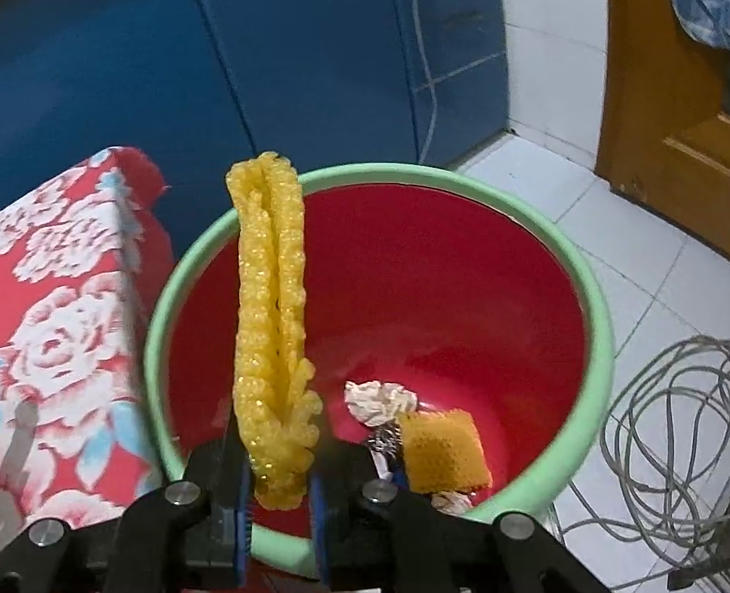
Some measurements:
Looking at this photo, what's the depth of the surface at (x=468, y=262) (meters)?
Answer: 0.304 meters
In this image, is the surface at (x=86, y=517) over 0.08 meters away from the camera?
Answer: yes
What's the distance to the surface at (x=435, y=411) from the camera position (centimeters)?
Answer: 41.5 centimeters
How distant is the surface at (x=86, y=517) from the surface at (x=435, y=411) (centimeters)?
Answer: 32.8 centimeters
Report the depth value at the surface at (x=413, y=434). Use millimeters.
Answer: 376 millimeters
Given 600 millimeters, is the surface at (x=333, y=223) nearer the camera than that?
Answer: yes
